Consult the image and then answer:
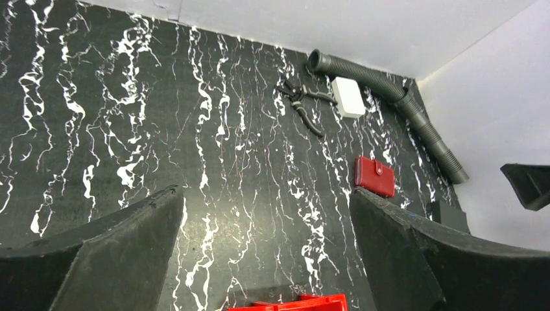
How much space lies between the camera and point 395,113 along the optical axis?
0.813 meters

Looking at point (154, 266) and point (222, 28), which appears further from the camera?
point (222, 28)

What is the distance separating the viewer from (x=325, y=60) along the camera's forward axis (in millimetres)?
689

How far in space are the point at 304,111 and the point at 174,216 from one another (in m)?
0.548

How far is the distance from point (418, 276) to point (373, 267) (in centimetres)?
3.7

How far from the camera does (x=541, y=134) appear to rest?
2.144ft

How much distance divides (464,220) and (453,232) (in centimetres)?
79.5

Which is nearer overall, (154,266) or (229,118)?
(154,266)

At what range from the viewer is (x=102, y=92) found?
482mm

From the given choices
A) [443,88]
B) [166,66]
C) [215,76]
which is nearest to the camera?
[166,66]

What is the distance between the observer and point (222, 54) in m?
0.623

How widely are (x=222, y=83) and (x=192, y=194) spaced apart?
251mm

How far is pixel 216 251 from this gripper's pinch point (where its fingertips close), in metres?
0.355

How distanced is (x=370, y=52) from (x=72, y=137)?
740 millimetres

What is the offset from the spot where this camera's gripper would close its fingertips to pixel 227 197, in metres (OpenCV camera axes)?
(-0.075, 0.053, 0.358)

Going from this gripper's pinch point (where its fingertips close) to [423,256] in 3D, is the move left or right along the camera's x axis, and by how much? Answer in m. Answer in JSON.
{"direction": "right", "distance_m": 0.046}

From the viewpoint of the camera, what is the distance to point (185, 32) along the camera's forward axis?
0.603 metres

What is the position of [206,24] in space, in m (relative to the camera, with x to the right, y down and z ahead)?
(-0.142, -0.299, 0.626)

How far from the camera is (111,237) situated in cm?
8.4

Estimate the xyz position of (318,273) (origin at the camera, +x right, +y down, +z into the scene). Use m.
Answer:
(0.092, 0.218, 0.528)

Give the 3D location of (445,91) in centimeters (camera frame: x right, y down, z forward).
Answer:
(54.9, -21.1, 86.9)

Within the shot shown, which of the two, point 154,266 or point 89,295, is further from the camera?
point 154,266

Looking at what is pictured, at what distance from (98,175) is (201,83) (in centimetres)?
26.2

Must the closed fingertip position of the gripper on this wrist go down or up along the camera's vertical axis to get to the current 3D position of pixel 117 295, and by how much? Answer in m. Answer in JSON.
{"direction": "down", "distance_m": 0.025}

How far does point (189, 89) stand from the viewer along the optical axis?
0.556m

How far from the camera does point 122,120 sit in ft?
1.571

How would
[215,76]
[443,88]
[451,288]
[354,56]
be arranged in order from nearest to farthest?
[451,288], [215,76], [354,56], [443,88]
